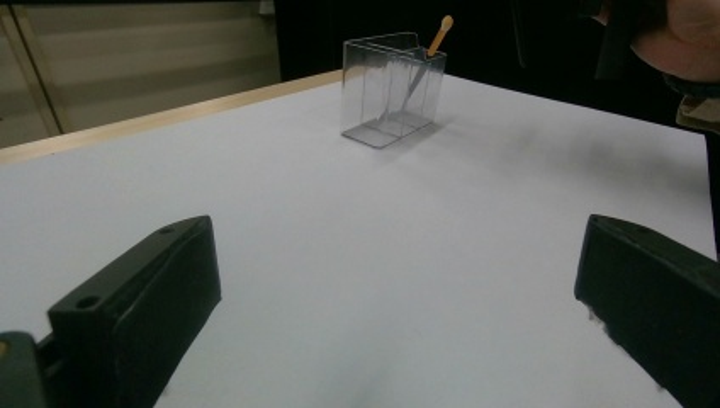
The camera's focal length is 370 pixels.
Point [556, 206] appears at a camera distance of 33.1 centimetres.
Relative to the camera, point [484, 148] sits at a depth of 42.4 centimetres.
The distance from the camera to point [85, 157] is 33.7 centimetres.
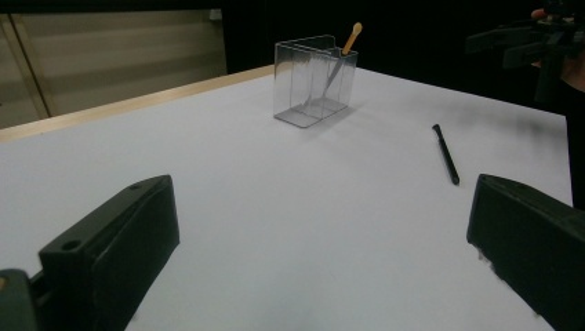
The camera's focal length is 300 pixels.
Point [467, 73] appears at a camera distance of 80.1 centimetres.
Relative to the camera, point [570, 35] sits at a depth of 36.1 centimetres.
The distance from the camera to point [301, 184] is 29.8 centimetres.
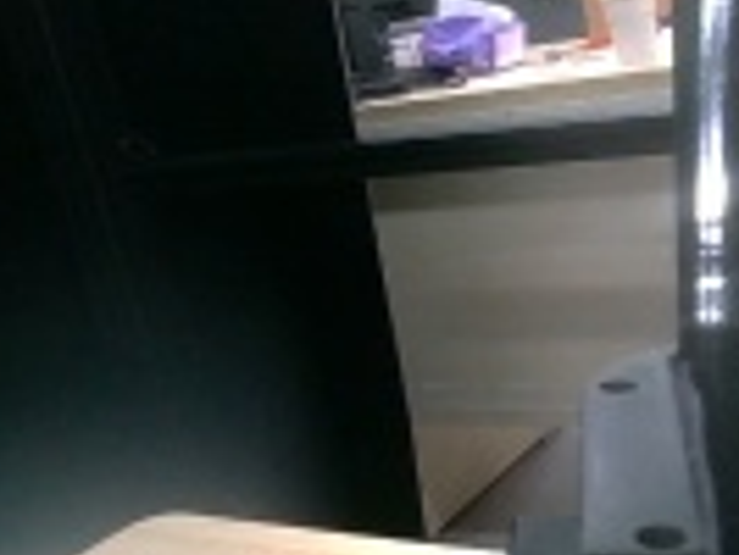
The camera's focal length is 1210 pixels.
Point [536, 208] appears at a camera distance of 166.8 centimetres.
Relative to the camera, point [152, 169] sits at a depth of 154.7 centimetres.
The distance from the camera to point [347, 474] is 154.0 centimetres.
